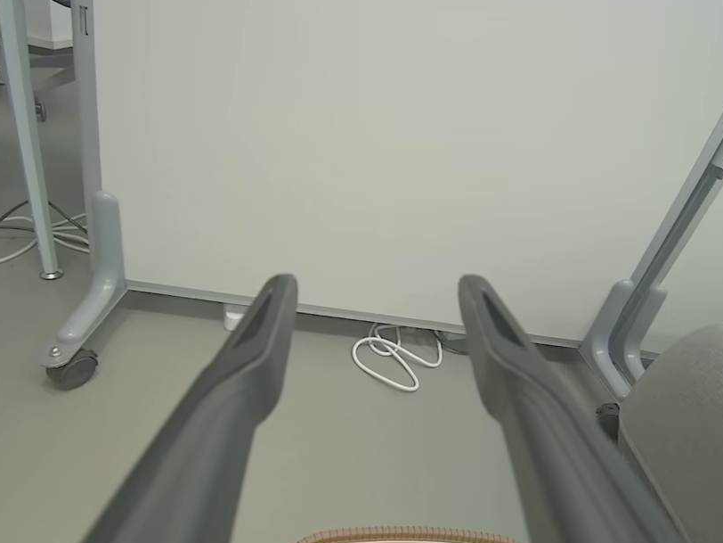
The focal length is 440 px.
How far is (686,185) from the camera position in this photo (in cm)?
71.7

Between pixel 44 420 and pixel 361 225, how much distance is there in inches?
21.41

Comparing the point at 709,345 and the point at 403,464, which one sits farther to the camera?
the point at 403,464

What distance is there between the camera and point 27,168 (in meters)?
0.804

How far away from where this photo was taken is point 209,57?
2.008 ft

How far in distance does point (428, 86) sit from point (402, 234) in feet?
0.821

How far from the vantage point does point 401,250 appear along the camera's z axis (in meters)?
0.781

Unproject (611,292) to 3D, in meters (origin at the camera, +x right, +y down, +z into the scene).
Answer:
(0.501, 0.041, 0.836)

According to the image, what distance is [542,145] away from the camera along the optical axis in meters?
0.680

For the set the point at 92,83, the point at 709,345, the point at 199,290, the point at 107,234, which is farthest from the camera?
the point at 199,290

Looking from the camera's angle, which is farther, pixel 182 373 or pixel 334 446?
pixel 182 373

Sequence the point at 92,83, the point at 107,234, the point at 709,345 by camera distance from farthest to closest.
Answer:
the point at 107,234
the point at 92,83
the point at 709,345

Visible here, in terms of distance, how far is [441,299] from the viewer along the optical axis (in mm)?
838

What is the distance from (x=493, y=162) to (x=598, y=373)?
0.490 m

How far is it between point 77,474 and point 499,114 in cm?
77.2

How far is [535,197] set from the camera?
72.8cm

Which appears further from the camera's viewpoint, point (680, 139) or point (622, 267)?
point (622, 267)

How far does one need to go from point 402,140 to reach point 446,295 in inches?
12.34

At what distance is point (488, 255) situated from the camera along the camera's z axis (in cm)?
78.7

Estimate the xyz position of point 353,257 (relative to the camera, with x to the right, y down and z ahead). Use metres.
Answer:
(-0.013, -0.027, 0.786)

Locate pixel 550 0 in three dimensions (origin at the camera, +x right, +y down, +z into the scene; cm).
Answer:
(26.4, -38.0, 57.1)

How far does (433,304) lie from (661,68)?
54.5 cm

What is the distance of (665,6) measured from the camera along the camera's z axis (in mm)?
572
